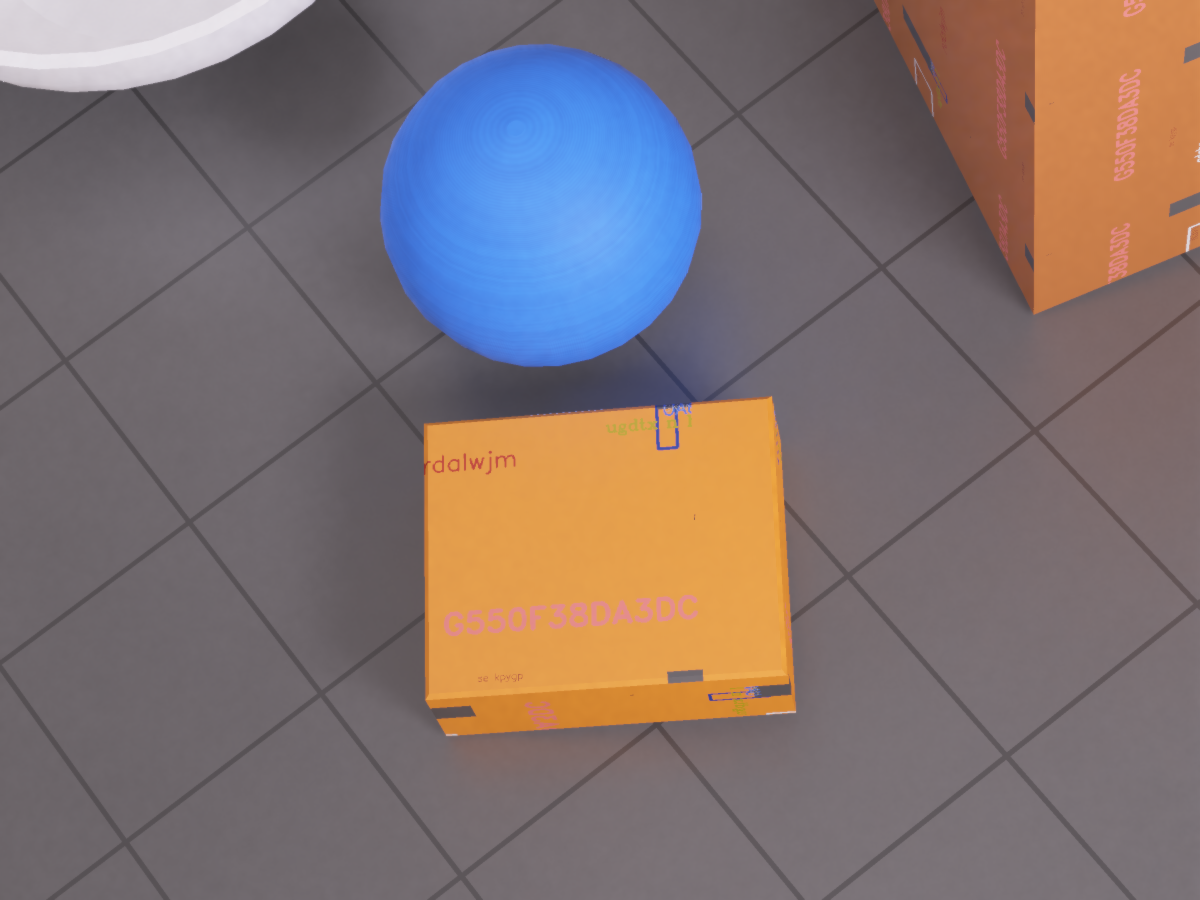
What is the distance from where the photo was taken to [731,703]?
0.507m

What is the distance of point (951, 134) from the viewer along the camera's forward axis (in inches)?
21.40

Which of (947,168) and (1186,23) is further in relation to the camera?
(947,168)

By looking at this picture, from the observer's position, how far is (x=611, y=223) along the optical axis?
50.1cm

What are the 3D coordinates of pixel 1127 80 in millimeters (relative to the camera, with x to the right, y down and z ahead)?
(83, -58, 470)

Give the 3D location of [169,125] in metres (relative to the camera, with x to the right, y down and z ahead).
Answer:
(-0.083, -0.063, 0.576)

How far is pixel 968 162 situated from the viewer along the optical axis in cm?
53.8

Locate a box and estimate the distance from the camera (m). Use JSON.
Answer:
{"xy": [606, 568], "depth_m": 0.505}

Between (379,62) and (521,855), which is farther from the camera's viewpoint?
(379,62)

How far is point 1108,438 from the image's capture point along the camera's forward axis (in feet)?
1.726

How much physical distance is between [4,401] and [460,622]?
0.359 ft

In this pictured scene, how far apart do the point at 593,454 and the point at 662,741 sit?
5.1cm

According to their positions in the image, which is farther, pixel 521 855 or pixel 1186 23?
pixel 521 855

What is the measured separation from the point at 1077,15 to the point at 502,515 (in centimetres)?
13.4

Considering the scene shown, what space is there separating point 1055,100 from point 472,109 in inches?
3.95

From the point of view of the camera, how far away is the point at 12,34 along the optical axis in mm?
577

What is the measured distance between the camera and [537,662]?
50.0cm

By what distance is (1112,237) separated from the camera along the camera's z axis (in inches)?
20.47
